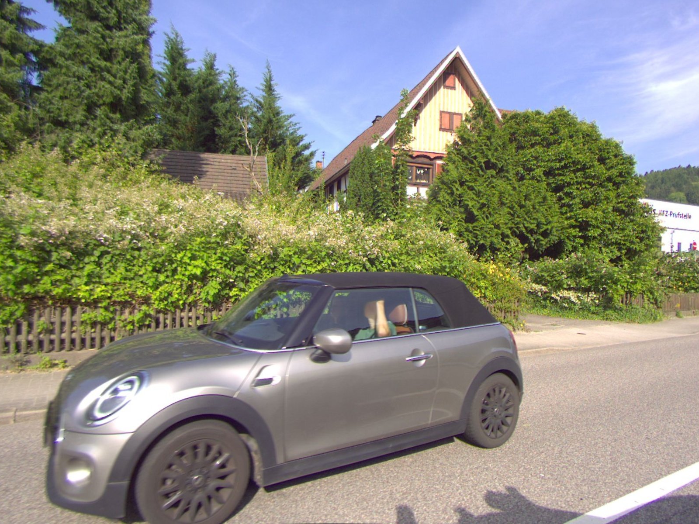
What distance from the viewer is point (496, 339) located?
3628mm

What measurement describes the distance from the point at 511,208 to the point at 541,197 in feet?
5.94

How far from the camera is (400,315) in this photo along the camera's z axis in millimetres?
4467

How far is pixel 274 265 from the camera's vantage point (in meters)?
7.06

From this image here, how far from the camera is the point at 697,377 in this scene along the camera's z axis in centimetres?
623

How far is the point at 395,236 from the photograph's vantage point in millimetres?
9345

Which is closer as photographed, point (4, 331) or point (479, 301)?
point (479, 301)

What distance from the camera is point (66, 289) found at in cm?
537

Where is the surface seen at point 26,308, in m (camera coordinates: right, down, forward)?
(-3.99, 0.55, 5.18)

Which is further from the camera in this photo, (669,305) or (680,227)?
(680,227)

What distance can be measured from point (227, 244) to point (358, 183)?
23.3ft

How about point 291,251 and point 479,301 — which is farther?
point 291,251

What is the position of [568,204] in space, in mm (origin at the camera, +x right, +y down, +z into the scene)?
(8714, -2210, 17489)

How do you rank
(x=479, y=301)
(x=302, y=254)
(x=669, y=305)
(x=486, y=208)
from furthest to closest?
(x=486, y=208) > (x=669, y=305) > (x=302, y=254) > (x=479, y=301)

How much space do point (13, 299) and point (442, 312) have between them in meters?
5.07

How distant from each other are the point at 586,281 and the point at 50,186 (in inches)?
599

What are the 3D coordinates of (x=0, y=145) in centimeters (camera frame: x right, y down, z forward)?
(-943, -303, 1135)

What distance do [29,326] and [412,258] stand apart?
5756 mm

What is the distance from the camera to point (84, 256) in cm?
565

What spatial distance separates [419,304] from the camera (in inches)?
152

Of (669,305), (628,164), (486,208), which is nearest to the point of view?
(669,305)

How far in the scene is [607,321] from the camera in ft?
38.9

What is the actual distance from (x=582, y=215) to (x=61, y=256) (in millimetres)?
17514
